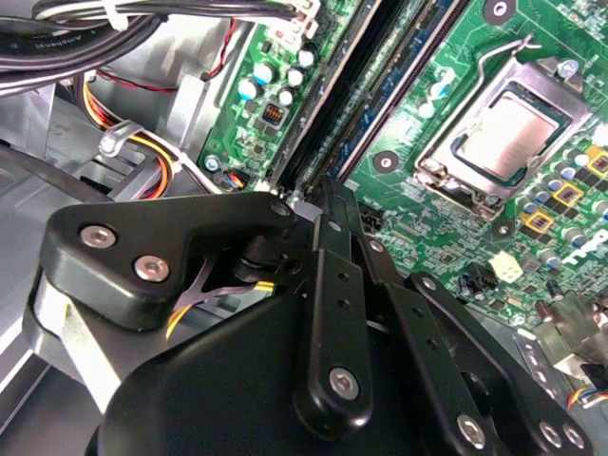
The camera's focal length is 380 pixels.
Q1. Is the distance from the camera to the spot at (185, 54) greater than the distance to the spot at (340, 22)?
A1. Yep.

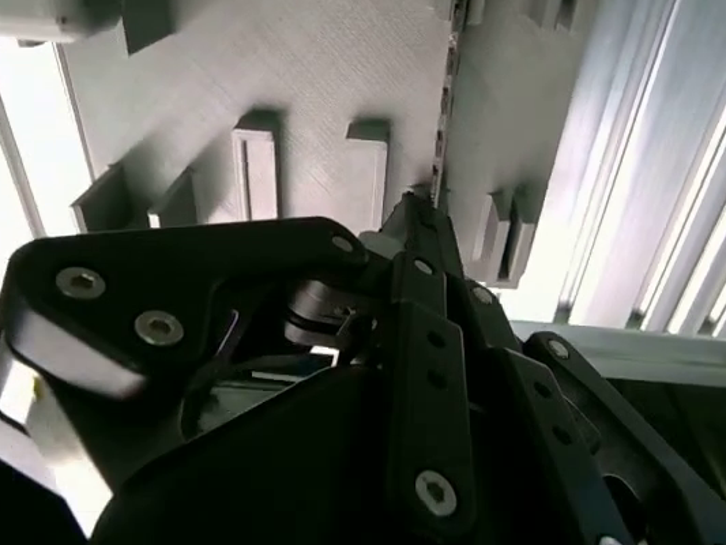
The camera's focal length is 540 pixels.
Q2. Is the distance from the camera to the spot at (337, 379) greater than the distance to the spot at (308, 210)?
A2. Nope.

